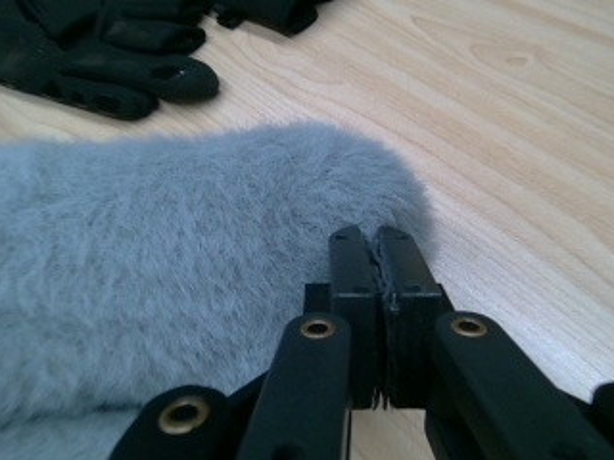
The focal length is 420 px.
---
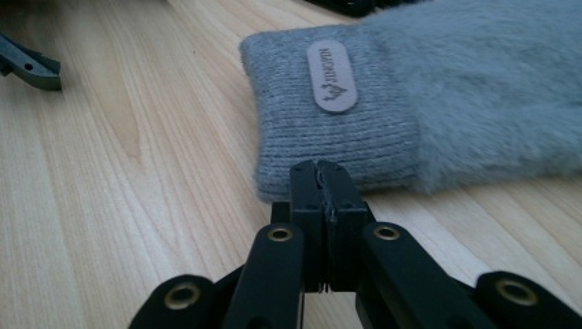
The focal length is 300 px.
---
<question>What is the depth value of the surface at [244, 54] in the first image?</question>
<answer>Looking through the camera, the surface at [244, 54] in the first image is about 0.230m away.</answer>
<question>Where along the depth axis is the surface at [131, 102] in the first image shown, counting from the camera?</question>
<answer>The surface at [131, 102] in the first image shown sits 0.209m from the camera.</answer>
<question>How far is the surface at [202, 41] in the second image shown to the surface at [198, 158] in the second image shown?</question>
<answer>The distance separating the surface at [202, 41] in the second image shown and the surface at [198, 158] in the second image shown is roughly 0.083m.</answer>
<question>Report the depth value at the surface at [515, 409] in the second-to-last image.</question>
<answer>The surface at [515, 409] in the second-to-last image appears at a camera distance of 0.050m.</answer>
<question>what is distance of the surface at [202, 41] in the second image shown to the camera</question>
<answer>The scene depth at the surface at [202, 41] in the second image shown is 0.181m.</answer>
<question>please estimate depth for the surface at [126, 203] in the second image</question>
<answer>The distance from the camera to the surface at [126, 203] in the second image is 0.131m.</answer>
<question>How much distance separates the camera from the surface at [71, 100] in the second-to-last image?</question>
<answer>The range from the camera to the surface at [71, 100] in the second-to-last image is 0.223m.</answer>
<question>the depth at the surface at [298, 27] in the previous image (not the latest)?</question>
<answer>Seen from the camera, the surface at [298, 27] in the previous image (not the latest) lies at a depth of 0.231m.</answer>
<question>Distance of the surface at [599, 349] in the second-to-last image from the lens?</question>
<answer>The distance from the camera to the surface at [599, 349] in the second-to-last image is 0.124m.</answer>
